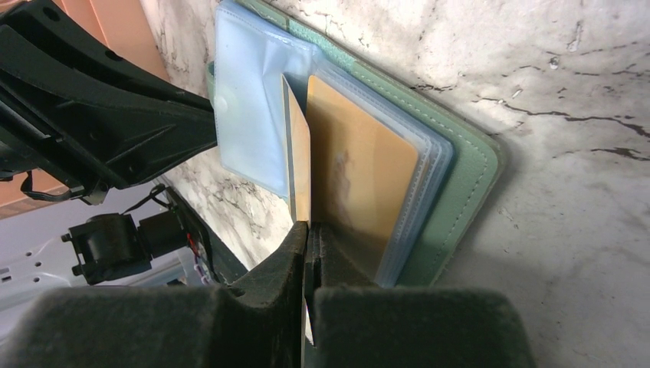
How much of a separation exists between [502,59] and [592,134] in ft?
0.085

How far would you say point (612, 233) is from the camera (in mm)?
73

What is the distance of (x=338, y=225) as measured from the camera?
14.1cm

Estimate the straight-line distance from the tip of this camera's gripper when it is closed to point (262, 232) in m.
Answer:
0.121

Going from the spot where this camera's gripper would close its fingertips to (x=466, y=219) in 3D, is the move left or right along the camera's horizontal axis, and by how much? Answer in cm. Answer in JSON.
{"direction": "right", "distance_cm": 4.7}

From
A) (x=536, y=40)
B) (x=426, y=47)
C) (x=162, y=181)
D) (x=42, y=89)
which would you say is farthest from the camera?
(x=162, y=181)

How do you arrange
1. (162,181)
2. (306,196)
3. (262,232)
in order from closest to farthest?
(306,196) < (262,232) < (162,181)

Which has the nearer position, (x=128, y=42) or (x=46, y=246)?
(x=128, y=42)

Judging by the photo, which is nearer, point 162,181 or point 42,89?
point 42,89

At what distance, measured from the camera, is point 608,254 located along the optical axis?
0.074 meters

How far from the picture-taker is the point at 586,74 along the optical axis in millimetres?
67

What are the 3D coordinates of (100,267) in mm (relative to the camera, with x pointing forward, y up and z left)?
(424, -104, 292)

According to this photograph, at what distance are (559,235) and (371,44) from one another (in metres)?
0.079

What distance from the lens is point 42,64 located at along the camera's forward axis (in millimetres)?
164

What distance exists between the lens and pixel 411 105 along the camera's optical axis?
0.327 feet

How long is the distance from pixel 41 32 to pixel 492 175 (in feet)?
0.746

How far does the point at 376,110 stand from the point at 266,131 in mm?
83

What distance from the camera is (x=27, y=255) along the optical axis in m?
0.398

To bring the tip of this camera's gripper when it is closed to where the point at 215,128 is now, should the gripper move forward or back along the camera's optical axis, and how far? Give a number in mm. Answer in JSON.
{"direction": "forward", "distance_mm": 58}

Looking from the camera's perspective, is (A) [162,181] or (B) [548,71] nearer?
(B) [548,71]

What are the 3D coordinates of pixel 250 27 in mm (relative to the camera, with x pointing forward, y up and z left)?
(146, 70, 34)

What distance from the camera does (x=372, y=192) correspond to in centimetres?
11.9

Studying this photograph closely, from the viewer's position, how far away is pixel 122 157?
0.202m

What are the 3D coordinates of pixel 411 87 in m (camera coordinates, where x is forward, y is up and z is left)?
(0.103, 0.031, -0.026)

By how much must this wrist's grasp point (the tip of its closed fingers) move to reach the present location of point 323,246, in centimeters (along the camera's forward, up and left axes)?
(-4.2, -0.1, -0.6)

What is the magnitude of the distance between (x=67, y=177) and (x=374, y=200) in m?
0.186

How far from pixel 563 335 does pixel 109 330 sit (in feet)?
0.349
